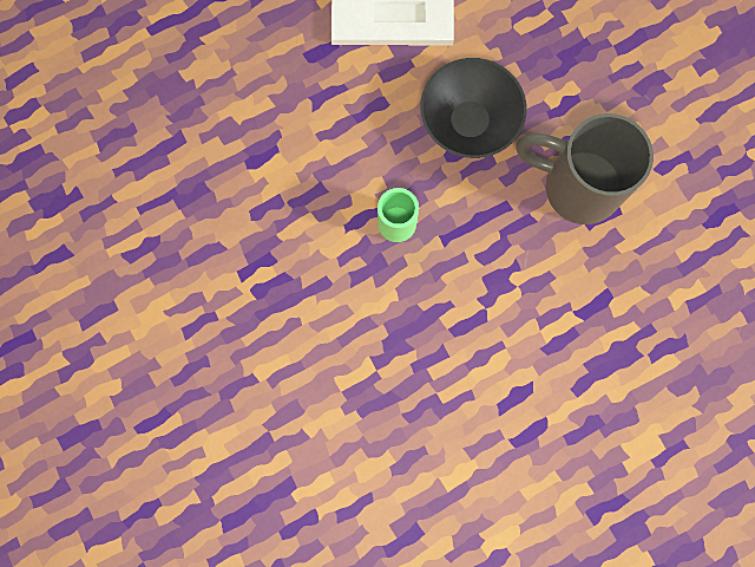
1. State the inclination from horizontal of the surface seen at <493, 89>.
44°
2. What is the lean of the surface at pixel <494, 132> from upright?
47°
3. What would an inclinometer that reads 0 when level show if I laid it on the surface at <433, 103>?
46°
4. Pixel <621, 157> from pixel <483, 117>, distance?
0.13 m
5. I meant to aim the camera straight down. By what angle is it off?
11°
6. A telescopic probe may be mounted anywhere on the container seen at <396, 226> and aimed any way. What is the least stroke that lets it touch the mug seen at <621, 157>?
0.10 m
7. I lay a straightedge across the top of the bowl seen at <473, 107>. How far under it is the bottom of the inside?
0.03 m
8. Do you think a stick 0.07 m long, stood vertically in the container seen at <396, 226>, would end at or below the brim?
No
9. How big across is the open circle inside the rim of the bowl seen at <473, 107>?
0.09 m
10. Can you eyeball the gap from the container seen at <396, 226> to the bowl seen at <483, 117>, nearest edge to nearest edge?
0.05 m
